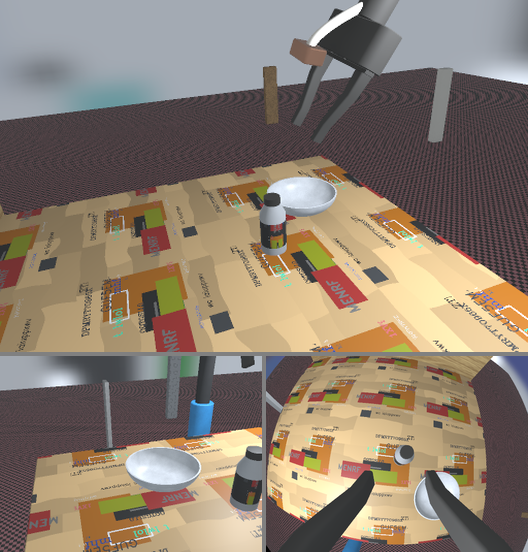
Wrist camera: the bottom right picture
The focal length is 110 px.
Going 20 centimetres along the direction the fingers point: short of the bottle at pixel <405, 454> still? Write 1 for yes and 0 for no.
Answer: 0
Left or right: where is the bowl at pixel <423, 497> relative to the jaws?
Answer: The answer is right.
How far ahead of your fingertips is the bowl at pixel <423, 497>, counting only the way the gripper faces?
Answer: 6.9 inches.
